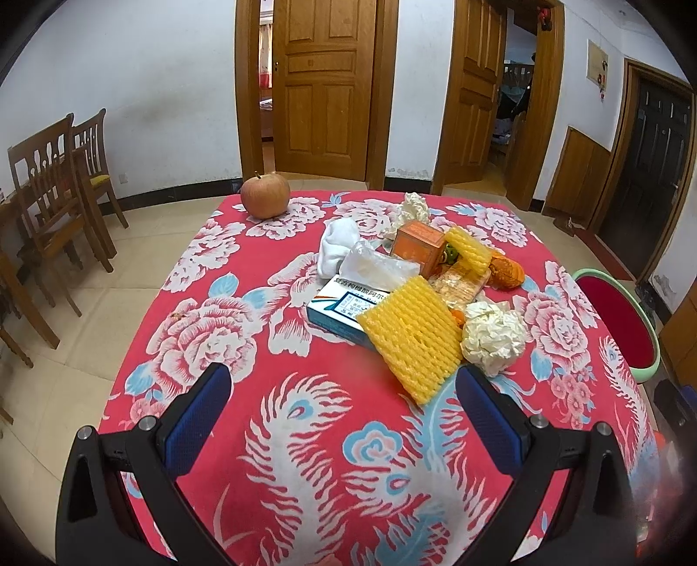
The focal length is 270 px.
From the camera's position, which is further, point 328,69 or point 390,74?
point 328,69

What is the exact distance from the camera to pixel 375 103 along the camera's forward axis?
1.444 metres

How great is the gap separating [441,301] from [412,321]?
40 mm

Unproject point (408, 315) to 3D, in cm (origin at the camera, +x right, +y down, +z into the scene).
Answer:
(4.6, 2.0, 19.0)

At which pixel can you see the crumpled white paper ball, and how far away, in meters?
(492,335), 0.168 meters

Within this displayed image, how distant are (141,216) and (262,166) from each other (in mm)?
1026

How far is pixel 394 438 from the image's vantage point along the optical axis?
6.11 inches

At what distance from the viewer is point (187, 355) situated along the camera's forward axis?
19.2 cm

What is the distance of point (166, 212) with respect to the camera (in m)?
1.579

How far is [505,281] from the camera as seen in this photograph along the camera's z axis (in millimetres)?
259

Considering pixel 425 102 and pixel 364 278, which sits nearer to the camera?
pixel 364 278

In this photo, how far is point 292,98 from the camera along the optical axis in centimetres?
163.0

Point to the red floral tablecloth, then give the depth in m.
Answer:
[209,330], 0.213 m

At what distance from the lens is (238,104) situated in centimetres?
129.5

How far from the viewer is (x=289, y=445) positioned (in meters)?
0.148

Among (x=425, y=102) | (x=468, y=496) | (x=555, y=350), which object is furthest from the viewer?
(x=425, y=102)

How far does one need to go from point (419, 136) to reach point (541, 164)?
112.0cm

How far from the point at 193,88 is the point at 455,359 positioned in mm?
1963

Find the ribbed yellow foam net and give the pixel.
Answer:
(409, 335)

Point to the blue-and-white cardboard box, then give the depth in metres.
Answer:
[335, 309], 0.214 metres

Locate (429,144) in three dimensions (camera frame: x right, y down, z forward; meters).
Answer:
(0.564, -0.970, 1.555)
